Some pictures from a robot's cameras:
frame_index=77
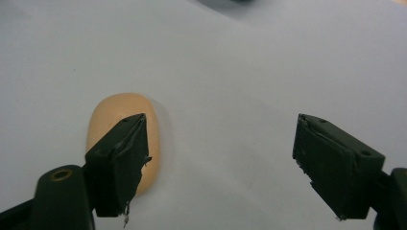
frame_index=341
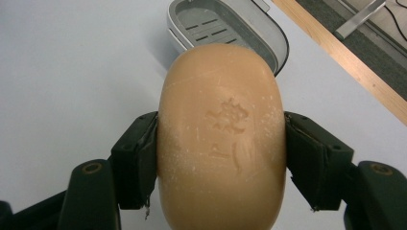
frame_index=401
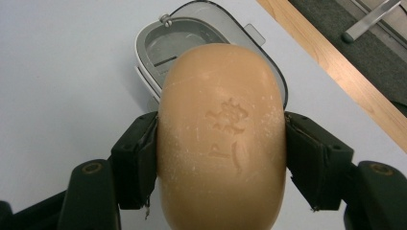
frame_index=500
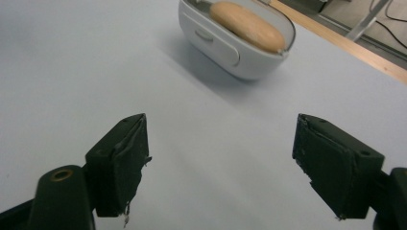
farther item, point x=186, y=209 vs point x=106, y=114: point x=106, y=114
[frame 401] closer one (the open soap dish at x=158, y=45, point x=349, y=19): the open soap dish at x=158, y=45
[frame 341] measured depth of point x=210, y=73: 8cm
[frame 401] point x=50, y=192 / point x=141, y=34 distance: 15cm
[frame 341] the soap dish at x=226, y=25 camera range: 23cm
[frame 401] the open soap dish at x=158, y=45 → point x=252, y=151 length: 14cm
